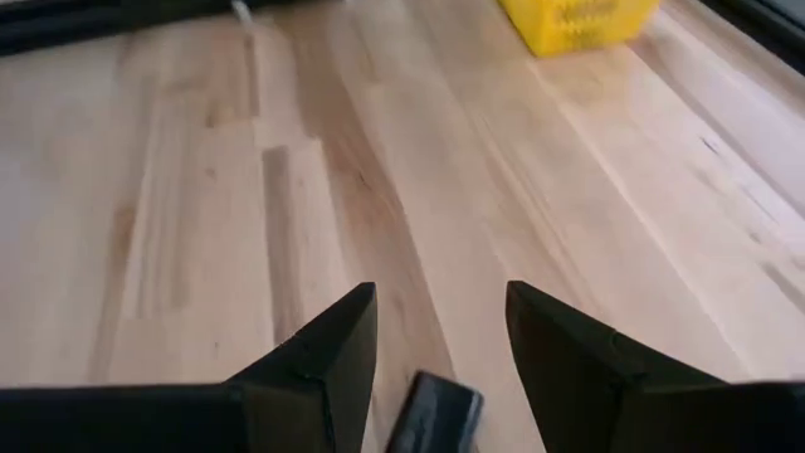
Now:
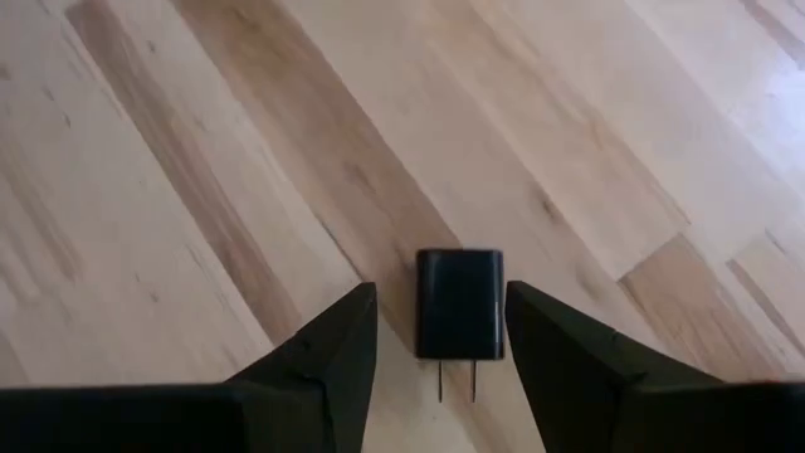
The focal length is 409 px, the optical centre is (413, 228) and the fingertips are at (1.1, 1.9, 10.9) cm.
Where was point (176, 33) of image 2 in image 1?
[318, 178]
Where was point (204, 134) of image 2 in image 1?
[305, 244]
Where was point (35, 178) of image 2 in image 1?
[193, 239]
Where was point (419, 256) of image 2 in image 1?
[416, 374]
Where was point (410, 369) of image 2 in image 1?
out of view
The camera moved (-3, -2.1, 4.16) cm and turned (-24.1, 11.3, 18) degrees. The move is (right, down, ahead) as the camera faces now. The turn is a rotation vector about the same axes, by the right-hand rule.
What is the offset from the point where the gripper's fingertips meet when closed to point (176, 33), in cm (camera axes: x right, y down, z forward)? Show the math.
Match in image 1: (318, 178)
Lens distortion: small, but there's too little parallax to triangulate reliably
Depth ≈ 19.4 cm
Right of the camera ≈ -11.4 cm
Down from the camera ≈ -9.4 cm
Offset = (right, down, depth) - fingertips = (-11.4, -9.4, 19.4) - (1.1, 1.9, 10.9) = (-12.5, -11.3, 8.5) cm
Between the fingers? no
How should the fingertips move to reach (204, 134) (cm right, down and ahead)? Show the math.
Match in image 1: (305, 244)
Lens distortion: small
Without the rotation = (305, 244) rotated by (24.1, -11.3, -18) degrees = (186, 114)
Parallax in y = 114 - 134 = -20 px
Pixels from centre = 114 - 228 = -114 px
Depth = (focal length × move down - pixels from centre × move ahead) / parallax = (409 × (-2.1) - (-114) × 4.16) / (-20) = (-858.9 - (-474.24)) / (-20) = -384.66 / (-20) = 19.2 cm
Right of the camera = (x - centre x) × depth / focal length = (204 - 413) × 19.2 / 409 = -9.8 cm
Down from the camera = (y - centre y) × depth / focal length = (134 - 228) × 19.2 / 409 = -4.4 cm
Offset = (right, down, depth) - fingertips = (-9.8, -4.4, 19.2) - (1.1, 1.9, 10.9) = (-10.9, -6.3, 8.3) cm
Between the fingers? no
